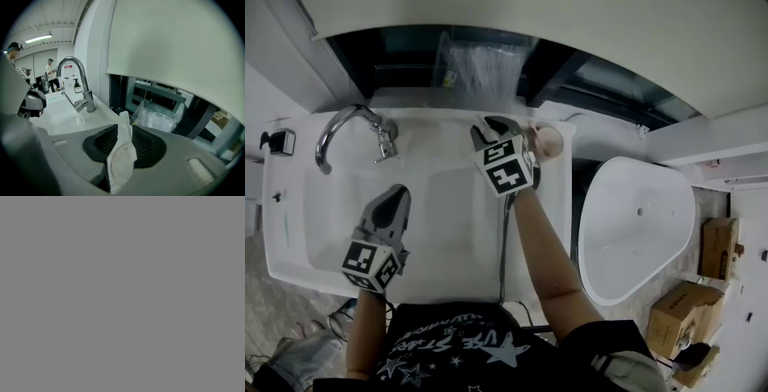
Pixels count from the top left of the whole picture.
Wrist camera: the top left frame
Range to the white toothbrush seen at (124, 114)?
120 mm
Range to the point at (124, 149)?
130 mm
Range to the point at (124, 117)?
121 mm
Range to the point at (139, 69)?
293 mm
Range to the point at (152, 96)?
852 mm
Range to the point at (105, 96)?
641 mm
